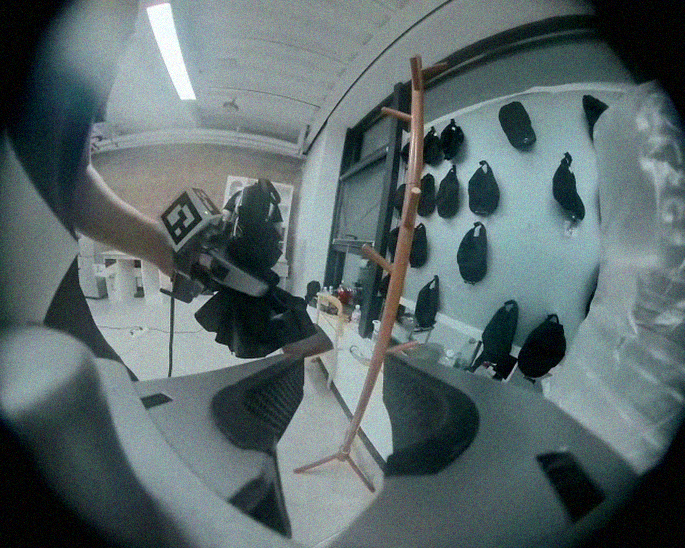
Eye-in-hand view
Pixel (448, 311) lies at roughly 75.2 cm from the camera.
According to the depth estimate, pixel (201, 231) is 16.6 cm from the camera.
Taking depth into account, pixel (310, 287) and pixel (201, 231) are 166.9 cm apart.
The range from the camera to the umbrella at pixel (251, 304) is 20.7 cm.
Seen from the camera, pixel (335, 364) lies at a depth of 108.2 cm.
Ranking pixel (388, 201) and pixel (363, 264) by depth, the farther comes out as pixel (363, 264).
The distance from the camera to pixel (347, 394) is 94.9 cm.
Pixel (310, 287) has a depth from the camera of 181.2 cm.
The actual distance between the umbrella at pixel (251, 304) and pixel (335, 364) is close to 106.3 cm.
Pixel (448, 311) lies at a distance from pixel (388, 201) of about 77.8 cm.
